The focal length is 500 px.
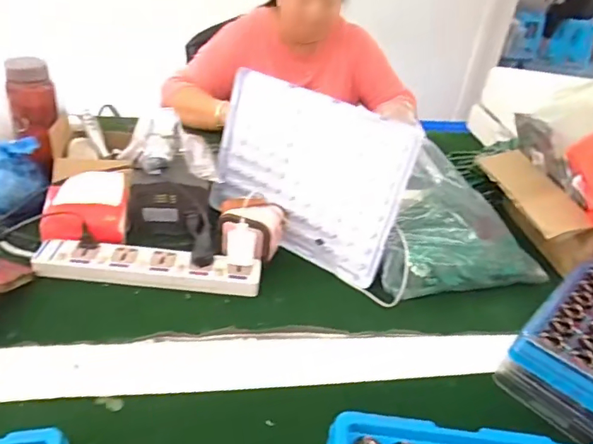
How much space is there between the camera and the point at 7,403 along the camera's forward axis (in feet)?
1.82

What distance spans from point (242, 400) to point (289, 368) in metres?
0.07

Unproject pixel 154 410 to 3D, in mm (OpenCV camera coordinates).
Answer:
(-163, 216, 574)

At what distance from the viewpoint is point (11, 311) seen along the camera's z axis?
2.122 feet

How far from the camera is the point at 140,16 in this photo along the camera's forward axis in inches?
60.13

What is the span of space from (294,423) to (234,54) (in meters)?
0.96

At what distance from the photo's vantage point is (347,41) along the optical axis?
129.2 cm

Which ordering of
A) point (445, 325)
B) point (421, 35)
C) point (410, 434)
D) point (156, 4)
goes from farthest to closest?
point (421, 35) > point (156, 4) > point (445, 325) > point (410, 434)

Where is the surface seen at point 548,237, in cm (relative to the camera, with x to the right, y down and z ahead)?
(38.3, 2.4, 76.2)

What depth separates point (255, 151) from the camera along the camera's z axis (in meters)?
0.86

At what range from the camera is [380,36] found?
7.359 ft

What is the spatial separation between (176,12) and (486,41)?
1252mm

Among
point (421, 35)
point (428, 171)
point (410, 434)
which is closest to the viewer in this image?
point (410, 434)

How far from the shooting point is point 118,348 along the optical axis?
634 mm

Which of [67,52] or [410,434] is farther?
[67,52]

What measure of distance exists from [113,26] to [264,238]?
115.0 centimetres

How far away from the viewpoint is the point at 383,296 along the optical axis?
2.444 ft

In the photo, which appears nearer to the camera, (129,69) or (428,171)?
(428,171)

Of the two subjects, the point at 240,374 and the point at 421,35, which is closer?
the point at 240,374

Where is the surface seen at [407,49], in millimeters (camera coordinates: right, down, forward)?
(491, -761, 2208)

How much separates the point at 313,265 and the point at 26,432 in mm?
450

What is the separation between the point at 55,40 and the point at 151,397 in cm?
141.8

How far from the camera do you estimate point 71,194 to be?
0.75 m
